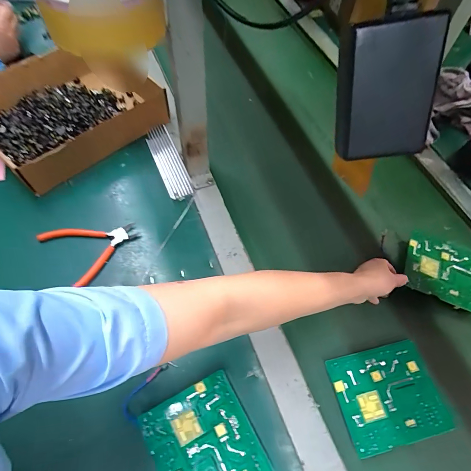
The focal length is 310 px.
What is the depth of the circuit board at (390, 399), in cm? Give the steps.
Edge pixels: (374, 347), (406, 445)
Real size ≈ 13.4 cm
Size in pixels = √((406 − 374)² + (445 − 347)²) = 103 px
Depth = focal length × real size ÷ size in pixels = 310 × 13.4 ÷ 103 = 40.3 cm
